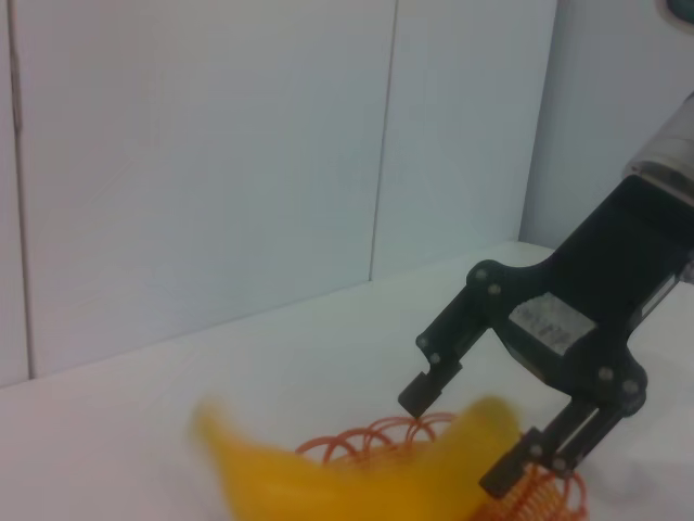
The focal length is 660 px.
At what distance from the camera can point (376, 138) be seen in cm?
69.6

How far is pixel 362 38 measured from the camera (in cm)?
63.9

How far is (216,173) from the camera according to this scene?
0.55 meters

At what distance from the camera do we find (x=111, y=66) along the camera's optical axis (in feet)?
1.51

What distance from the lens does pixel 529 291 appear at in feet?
0.97

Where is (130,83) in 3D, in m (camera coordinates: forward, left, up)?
(0.475, 0.149, 0.129)

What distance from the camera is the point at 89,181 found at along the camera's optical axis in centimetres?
47.4

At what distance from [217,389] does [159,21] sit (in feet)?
0.90

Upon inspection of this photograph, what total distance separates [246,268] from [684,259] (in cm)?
40.9

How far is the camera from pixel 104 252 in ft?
1.64

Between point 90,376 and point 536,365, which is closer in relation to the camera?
point 536,365

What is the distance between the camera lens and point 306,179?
63.5 cm

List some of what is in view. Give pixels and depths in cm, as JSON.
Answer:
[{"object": "pale panelled wall", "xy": [271, 163], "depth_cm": 59.5}]

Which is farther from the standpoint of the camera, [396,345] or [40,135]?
[396,345]

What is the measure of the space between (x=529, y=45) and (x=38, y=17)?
64.7cm

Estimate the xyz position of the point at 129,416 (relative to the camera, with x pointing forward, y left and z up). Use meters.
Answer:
(0.460, 0.145, -0.106)

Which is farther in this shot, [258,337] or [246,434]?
[258,337]
